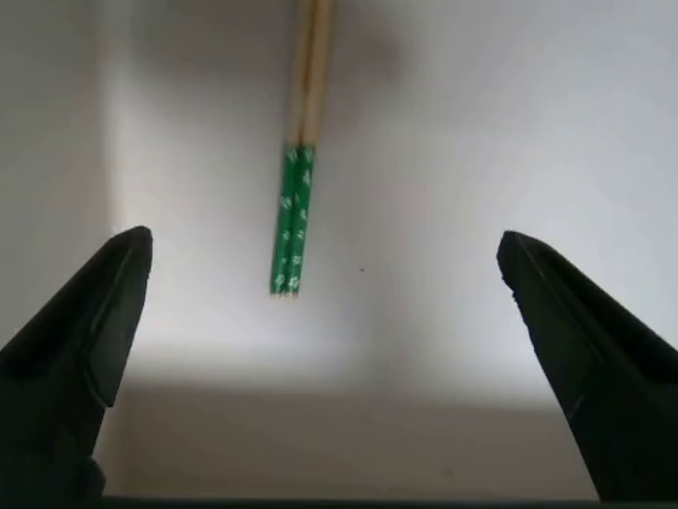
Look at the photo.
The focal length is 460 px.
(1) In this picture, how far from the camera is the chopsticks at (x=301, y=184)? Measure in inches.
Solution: roughly 8.8 inches
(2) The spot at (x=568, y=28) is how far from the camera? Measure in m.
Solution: roughly 0.223 metres
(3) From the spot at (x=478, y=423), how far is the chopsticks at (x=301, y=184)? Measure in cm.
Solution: roughly 16.9 centimetres
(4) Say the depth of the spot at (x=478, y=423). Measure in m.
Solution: roughly 0.271 metres
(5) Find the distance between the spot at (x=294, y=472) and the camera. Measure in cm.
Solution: roughly 26.7 centimetres
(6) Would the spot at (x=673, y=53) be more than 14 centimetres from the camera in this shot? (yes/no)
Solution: yes
